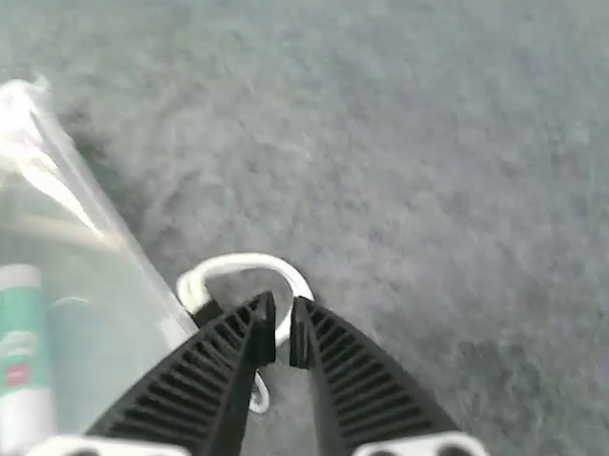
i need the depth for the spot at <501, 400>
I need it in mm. About 212 mm
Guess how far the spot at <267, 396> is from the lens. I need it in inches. About 8 in
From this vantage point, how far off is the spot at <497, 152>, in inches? About 11 in
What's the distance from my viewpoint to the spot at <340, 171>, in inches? About 11 in
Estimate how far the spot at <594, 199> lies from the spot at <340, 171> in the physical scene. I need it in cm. About 15 cm
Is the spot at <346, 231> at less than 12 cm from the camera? No
